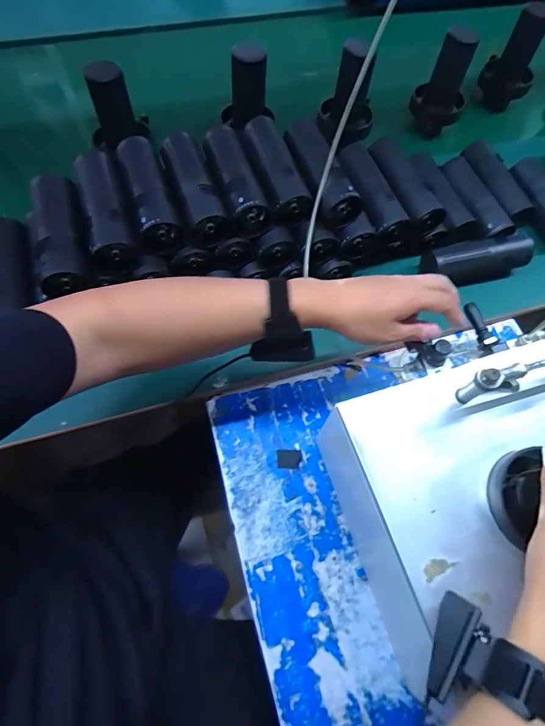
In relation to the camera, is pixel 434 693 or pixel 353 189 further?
pixel 353 189

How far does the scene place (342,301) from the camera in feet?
1.356

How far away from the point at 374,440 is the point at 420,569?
4.79 inches

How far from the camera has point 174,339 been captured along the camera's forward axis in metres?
0.404

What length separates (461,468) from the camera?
41.1 cm

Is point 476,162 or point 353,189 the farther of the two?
point 476,162

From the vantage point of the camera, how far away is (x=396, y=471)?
0.417m

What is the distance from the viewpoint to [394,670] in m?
0.475

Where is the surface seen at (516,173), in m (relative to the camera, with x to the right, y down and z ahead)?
(0.428, -0.333, 0.735)

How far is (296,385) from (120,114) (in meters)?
0.524

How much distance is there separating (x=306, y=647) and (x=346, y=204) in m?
0.549

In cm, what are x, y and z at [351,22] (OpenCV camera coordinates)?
(19.8, -85.5, 105.0)

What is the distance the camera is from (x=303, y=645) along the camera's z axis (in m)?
0.479

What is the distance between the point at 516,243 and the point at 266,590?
622 mm

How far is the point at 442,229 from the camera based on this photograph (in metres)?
0.656

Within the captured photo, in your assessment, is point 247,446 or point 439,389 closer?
point 439,389

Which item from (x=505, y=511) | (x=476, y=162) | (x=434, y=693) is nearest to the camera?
(x=434, y=693)

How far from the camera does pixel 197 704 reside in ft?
1.901

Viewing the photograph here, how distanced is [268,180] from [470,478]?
0.437m

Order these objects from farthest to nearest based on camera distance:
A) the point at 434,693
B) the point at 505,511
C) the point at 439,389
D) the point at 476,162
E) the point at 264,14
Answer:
the point at 264,14 → the point at 476,162 → the point at 439,389 → the point at 505,511 → the point at 434,693

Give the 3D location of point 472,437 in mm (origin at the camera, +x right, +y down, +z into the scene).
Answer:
(203, 76, 425)

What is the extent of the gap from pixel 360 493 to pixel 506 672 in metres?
0.276

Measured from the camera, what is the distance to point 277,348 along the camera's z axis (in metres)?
0.454
